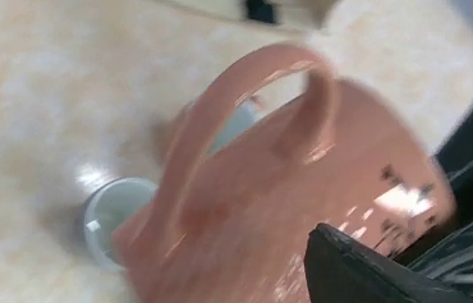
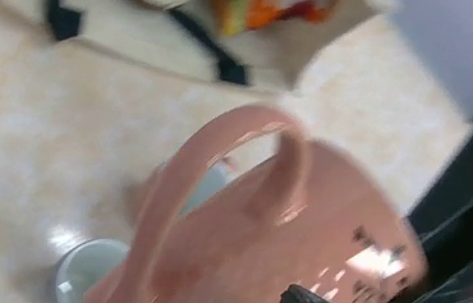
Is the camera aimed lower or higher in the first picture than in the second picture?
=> lower
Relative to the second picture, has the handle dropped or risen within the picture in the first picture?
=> risen
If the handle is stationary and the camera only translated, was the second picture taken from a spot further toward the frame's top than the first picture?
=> yes
